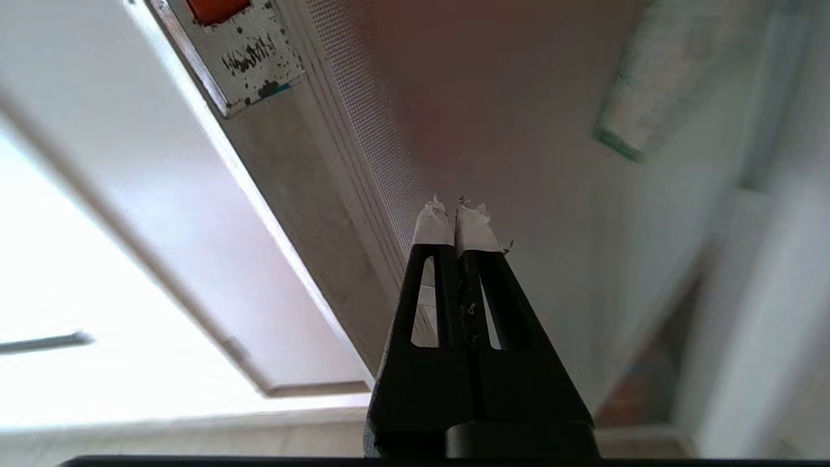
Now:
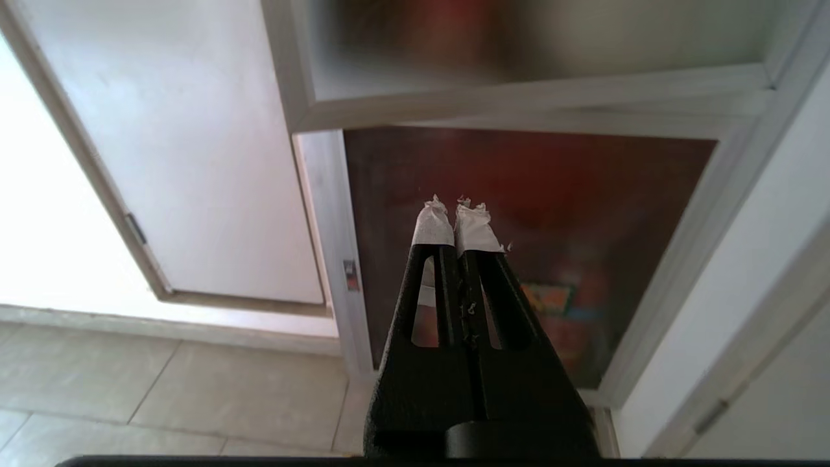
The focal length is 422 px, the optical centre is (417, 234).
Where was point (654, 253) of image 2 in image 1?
[685, 318]
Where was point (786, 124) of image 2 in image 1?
[770, 217]
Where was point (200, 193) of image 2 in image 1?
[281, 315]
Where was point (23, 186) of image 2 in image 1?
[147, 336]
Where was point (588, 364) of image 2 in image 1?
[653, 405]
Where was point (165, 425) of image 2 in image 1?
out of view
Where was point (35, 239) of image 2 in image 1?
[162, 370]
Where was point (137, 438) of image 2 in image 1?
out of view
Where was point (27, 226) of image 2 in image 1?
[154, 362]
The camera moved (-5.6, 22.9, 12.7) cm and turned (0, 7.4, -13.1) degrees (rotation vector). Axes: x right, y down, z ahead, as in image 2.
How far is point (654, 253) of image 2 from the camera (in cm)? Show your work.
Match in image 1: (685, 318)
Lens distortion: small
Without the rotation = (685, 318) rotated by (0, -7.4, 13.1) degrees = (591, 361)
Parallax in y = 361 - 253 = 108 px
Pixels from centre = 361 - 234 = 127 px
Depth = (focal length * move down - pixels from centre * move ahead) / parallax = (422 * 22.9 - 127 * 12.7) / 108 = (9663.8 - 1612.9) / 108 = 8050.9 / 108 = 74.5 cm
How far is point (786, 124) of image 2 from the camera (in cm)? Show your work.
Match in image 1: (770, 217)
Lens distortion: small
Without the rotation = (770, 217) rotated by (0, -7.4, 13.1) degrees = (682, 286)
Parallax in y = 286 - 124 = 162 px
Pixels from centre = 286 - 234 = 52 px
Depth = (focal length * move down - pixels from centre * move ahead) / parallax = (422 * 22.9 - 52 * 12.7) / 162 = (9663.8 - 660.4) / 162 = 9003.4 / 162 = 55.6 cm
